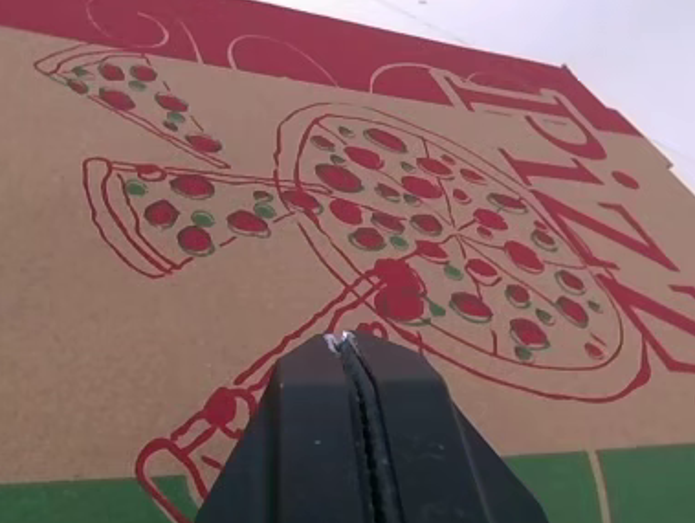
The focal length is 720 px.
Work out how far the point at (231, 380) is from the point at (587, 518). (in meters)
0.059 meters.
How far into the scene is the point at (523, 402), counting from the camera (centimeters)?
12.6 centimeters.
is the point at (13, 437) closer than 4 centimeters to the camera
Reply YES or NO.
NO.
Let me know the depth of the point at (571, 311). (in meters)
0.152 meters.
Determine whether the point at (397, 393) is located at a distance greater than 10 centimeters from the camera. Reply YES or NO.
NO.
